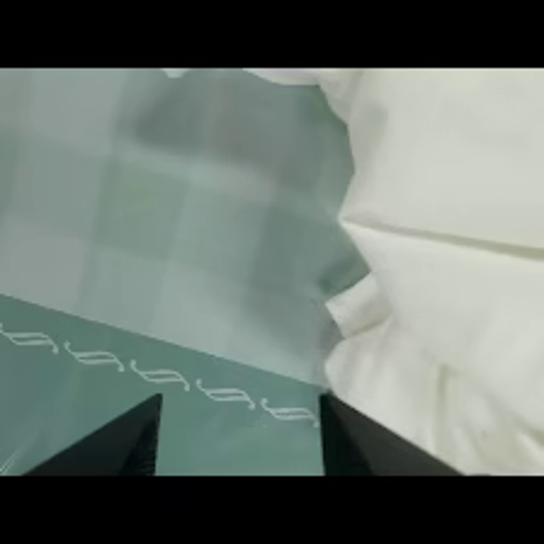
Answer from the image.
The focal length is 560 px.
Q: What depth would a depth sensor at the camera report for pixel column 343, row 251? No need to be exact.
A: 27 centimeters
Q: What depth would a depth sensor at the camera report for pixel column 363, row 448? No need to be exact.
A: 15 centimeters
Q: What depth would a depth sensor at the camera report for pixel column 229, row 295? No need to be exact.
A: 28 centimeters
